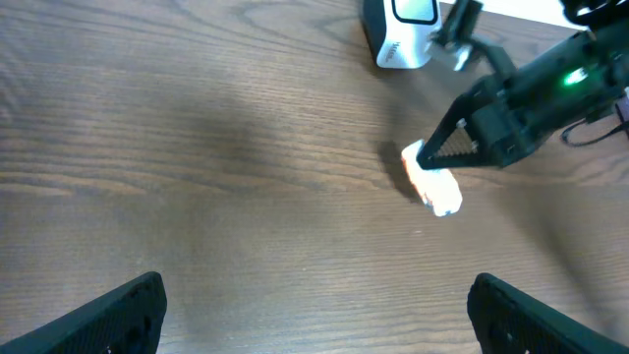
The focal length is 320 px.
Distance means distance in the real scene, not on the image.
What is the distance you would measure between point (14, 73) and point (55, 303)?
0.23 m

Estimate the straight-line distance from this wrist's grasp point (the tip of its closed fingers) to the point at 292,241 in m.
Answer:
0.23

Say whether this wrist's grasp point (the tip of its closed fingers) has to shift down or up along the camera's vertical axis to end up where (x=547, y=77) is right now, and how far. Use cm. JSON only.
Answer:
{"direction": "up", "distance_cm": 10.3}

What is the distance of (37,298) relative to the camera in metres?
0.25

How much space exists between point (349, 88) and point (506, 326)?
38.1 centimetres

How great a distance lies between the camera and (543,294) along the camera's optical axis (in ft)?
1.29

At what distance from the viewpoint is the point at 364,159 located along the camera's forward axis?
0.39 m

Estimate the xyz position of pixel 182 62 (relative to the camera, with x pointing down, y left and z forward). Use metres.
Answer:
(-0.133, 0.156, 0.367)

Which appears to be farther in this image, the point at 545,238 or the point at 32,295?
the point at 545,238

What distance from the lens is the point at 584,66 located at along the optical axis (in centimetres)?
20.3

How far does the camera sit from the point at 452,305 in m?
0.35

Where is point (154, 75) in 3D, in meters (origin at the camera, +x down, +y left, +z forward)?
(-0.114, 0.179, 0.351)

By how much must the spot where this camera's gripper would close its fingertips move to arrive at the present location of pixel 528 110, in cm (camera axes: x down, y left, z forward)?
(-8.2, -15.3, 13.3)

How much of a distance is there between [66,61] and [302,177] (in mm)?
274

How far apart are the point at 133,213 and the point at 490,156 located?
1.018 ft

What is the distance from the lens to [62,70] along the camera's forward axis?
0.32 metres

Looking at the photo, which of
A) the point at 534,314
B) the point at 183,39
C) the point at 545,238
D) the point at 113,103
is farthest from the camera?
the point at 545,238

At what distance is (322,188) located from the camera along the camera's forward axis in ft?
1.18

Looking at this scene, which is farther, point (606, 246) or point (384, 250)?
point (606, 246)

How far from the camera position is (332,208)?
35.3 centimetres

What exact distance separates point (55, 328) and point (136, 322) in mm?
21

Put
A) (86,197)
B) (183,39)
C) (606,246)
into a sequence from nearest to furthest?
(86,197), (183,39), (606,246)

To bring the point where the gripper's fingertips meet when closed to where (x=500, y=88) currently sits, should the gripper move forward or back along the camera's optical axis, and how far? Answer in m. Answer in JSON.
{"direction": "forward", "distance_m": 0.142}

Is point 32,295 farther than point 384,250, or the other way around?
point 384,250

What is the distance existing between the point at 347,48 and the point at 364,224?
254 mm

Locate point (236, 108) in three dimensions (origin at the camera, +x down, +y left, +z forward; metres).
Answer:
(-0.079, 0.092, 0.365)

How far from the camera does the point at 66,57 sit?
329 millimetres
